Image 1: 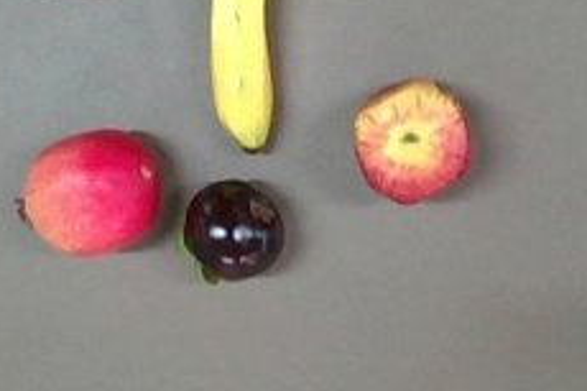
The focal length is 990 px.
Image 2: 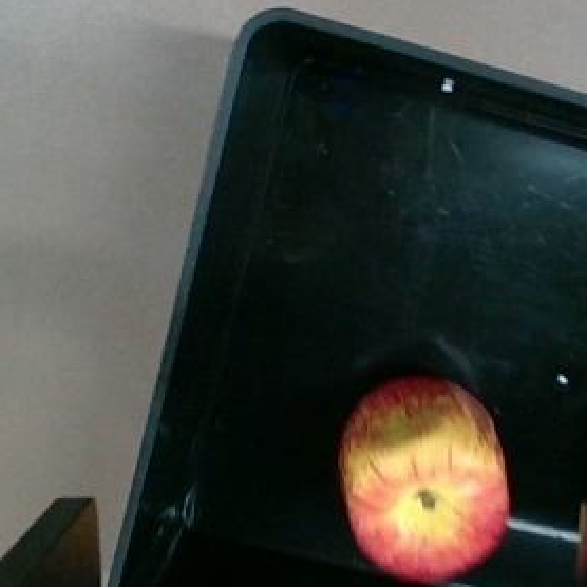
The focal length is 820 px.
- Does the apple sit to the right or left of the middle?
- right
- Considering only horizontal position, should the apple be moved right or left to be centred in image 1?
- left
